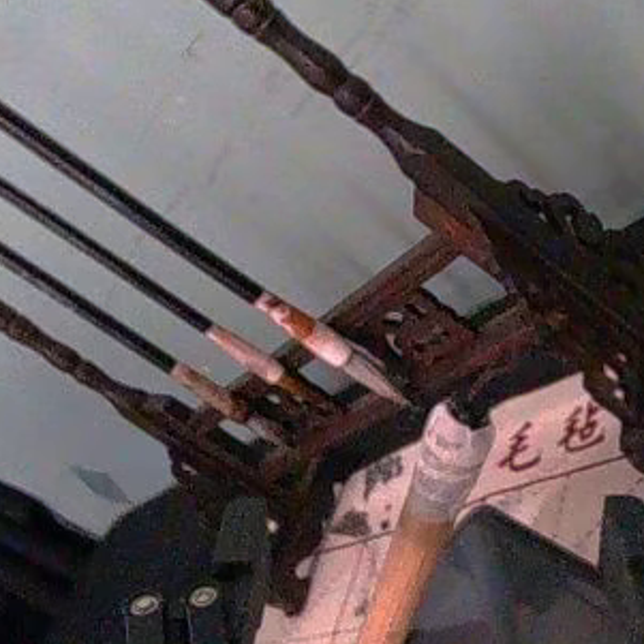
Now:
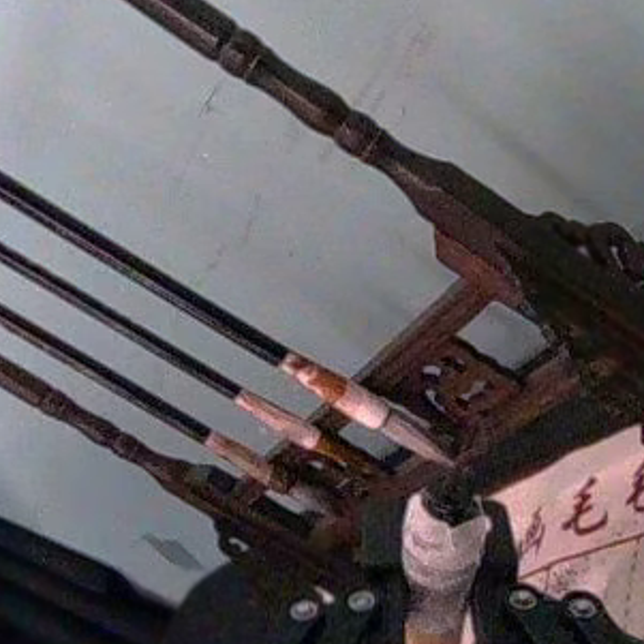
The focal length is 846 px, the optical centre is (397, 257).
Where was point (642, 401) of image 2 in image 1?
[587, 352]
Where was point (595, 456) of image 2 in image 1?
[533, 403]
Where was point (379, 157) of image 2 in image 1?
[373, 119]
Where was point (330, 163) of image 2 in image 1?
[303, 117]
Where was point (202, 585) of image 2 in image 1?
[129, 517]
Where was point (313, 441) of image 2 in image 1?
[276, 376]
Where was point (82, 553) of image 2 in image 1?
[7, 481]
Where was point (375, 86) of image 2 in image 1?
[354, 48]
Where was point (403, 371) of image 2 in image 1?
[367, 315]
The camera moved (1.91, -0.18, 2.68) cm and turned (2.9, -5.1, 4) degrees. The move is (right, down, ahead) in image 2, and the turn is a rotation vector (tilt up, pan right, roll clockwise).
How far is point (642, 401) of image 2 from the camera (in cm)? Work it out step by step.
Match in image 1: (587, 352)
Lens distortion: small
Corrected for the turn = (587, 352) rotated by (-2.9, 5.1, -4) degrees = (677, 382)
Disparity in x = 677 − 642 = 35 px
Pixels from centre = 677 − 397 = 280 px
Depth = (focal length × move right − pixels from centre × move ahead) ÷ disparity = (846 × 1.91 − 280 × 2.68) ÷ 35 = (1615.86 − 750.4) ÷ 35 = 865.46 ÷ 35 = 24.7 cm
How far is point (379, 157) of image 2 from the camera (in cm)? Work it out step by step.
Match in image 1: (373, 119)
Lens distortion: small
Corrected for the turn = (373, 119) rotated by (-2.9, 5.1, -4) degrees = (440, 162)
Disparity in x = 440 − 379 = 61 px
Pixels from centre = 440 − 397 = 43 px
Depth = (focal length × move right − pixels from centre × move ahead) ÷ disparity = (846 × 1.91 − 43 × 2.68) ÷ 61 = (1615.86 − 115.24) ÷ 61 = 1500.62 ÷ 61 = 24.6 cm
